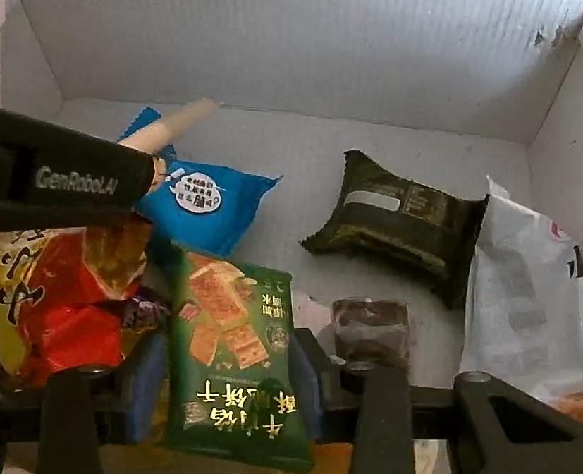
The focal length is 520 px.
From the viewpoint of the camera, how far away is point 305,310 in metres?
0.224

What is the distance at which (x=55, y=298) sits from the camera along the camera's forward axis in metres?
0.165

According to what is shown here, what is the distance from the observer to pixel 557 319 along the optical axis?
0.181 metres

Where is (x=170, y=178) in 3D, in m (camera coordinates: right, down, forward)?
(-0.051, -0.025, 0.219)

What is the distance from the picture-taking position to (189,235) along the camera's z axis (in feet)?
0.693

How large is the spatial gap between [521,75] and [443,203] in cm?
7.7

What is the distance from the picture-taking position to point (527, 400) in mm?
82

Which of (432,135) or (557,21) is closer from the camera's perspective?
(557,21)

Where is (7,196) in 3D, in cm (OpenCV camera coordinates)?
(-5.9, -0.8, 9.8)

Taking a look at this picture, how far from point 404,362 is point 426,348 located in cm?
2.5

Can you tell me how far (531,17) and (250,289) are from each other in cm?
16.9

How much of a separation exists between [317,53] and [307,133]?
0.149ft

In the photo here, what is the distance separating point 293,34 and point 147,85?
89 millimetres

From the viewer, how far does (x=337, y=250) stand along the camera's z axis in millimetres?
232

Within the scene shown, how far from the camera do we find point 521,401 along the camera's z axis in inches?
3.20

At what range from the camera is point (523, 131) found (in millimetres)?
257

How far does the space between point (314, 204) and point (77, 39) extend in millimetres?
149

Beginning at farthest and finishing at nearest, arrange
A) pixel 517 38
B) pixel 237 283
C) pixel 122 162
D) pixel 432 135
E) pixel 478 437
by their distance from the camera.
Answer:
pixel 432 135 > pixel 517 38 > pixel 237 283 > pixel 122 162 > pixel 478 437

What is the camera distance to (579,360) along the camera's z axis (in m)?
0.165

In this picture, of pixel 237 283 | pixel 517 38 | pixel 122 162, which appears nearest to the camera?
pixel 122 162

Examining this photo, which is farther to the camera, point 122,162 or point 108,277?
point 108,277

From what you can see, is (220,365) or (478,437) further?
(220,365)

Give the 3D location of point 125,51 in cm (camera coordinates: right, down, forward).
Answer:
(-8.4, -9.5, 25.0)
